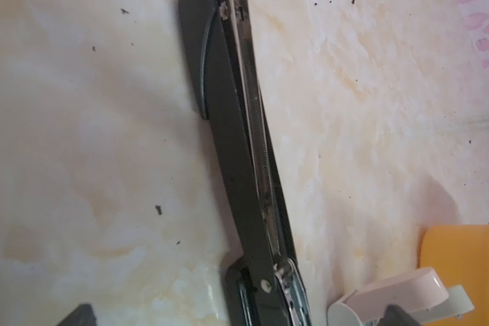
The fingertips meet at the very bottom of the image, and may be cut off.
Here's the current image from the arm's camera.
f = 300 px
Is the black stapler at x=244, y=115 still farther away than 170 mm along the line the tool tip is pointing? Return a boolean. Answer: false
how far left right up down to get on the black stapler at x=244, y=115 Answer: Shift 6 mm to the right and 39 mm up.
